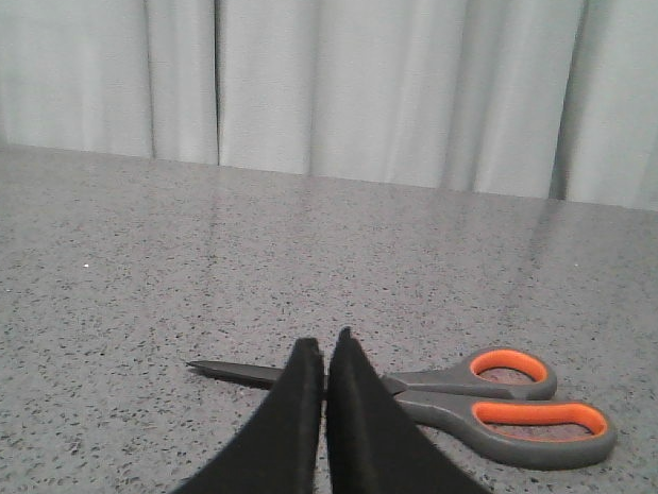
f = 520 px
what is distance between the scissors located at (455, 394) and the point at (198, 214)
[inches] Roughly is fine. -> 11
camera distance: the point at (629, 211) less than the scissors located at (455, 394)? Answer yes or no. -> No.
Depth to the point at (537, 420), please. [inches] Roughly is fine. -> 10
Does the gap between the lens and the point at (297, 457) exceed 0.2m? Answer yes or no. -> No.
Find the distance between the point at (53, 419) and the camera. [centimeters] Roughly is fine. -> 22
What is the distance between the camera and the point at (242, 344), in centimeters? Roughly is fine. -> 29
